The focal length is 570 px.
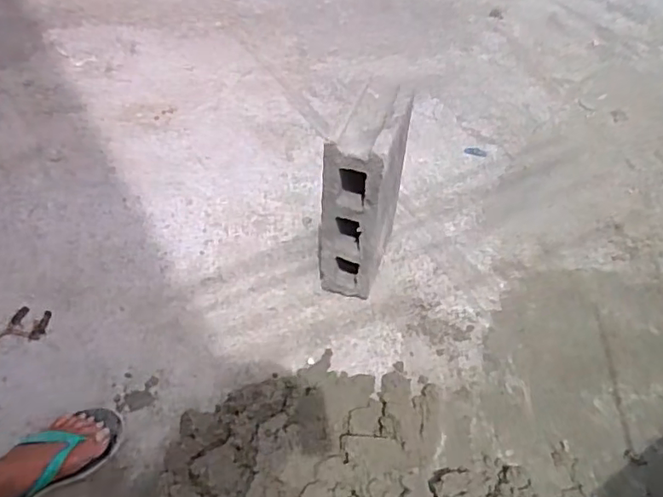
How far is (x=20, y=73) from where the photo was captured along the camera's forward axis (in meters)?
1.66

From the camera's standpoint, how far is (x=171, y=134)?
1.45m

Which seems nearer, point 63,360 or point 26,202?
point 63,360

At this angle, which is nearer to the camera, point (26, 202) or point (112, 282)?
point (112, 282)

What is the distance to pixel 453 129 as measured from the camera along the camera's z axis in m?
1.48

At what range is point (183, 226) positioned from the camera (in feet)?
4.19

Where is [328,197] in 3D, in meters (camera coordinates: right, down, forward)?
(-0.005, -0.085, 0.941)

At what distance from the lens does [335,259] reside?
1113 millimetres

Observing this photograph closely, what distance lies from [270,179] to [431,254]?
421 mm

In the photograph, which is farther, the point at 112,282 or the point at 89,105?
the point at 89,105

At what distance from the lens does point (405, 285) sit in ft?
3.88

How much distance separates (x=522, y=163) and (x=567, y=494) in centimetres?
77.1

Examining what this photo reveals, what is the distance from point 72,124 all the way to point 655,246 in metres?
1.44

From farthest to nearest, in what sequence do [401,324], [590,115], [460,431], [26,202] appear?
1. [590,115]
2. [26,202]
3. [401,324]
4. [460,431]

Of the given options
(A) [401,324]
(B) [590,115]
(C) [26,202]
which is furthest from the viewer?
(B) [590,115]

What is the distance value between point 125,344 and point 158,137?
59.7cm

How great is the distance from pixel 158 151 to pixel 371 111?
28.94 inches

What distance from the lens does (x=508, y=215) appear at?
1.30 metres

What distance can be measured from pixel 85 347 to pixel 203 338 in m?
0.22

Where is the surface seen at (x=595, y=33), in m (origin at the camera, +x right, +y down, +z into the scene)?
(0.812, -0.662, 1.762)

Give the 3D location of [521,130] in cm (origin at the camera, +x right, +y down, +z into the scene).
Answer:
(49.2, -30.5, 148.0)

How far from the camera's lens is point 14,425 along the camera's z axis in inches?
38.90

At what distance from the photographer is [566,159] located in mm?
1437
